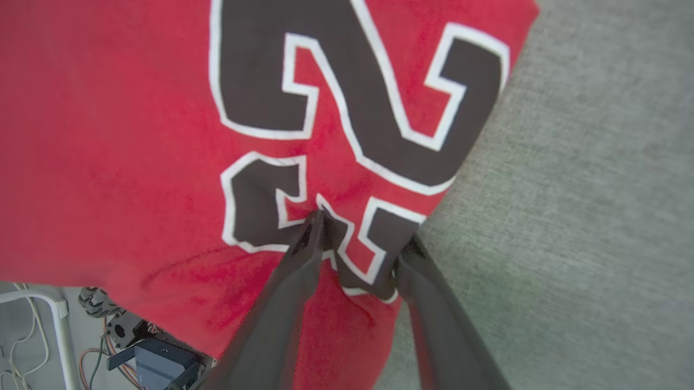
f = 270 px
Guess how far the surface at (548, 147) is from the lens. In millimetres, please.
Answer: The depth is 74 millimetres.
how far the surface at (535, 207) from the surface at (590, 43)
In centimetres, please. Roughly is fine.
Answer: Just about 5 centimetres.
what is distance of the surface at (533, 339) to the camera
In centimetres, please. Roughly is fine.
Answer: Its depth is about 9 centimetres.
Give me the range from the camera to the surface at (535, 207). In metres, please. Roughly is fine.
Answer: Somewhere near 0.08 metres.
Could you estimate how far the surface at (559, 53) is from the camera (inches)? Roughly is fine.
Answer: Close to 3 inches.
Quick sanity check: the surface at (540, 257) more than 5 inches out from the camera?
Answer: no
